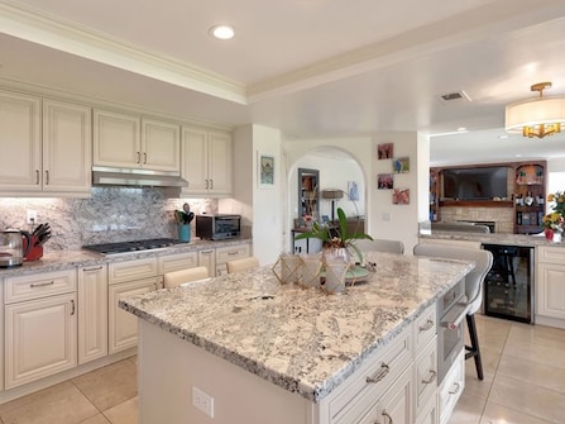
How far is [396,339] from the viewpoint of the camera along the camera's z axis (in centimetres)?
137

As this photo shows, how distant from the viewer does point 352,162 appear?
353 inches

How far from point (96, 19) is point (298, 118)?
2261 millimetres

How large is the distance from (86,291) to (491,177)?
9.62 meters

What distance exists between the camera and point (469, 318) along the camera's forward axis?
262 cm

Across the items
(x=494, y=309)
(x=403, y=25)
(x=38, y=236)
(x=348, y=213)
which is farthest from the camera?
(x=348, y=213)

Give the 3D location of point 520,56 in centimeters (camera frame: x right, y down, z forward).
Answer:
(148, -99, 223)

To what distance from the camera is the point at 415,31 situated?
2090 millimetres

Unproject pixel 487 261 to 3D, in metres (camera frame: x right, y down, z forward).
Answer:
(1.44, 0.34, 2.56)

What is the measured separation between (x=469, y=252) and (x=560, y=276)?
1.88 meters

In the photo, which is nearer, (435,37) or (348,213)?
(435,37)

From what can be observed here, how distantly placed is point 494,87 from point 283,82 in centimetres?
168

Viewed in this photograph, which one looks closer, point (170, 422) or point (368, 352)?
point (368, 352)

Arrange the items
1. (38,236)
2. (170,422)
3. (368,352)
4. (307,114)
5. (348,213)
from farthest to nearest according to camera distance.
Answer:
(348,213) → (307,114) → (38,236) → (170,422) → (368,352)

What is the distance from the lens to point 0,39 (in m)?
1.70

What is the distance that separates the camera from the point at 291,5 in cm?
177

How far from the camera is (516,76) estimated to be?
259 cm

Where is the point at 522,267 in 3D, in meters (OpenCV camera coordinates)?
(2.64, 0.60, 4.03)

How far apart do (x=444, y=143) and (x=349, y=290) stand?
18.0 feet

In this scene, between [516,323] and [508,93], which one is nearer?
[508,93]

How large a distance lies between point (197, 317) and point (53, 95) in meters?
2.36

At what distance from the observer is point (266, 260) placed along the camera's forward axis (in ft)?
13.7

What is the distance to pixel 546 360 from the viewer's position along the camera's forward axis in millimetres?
3107
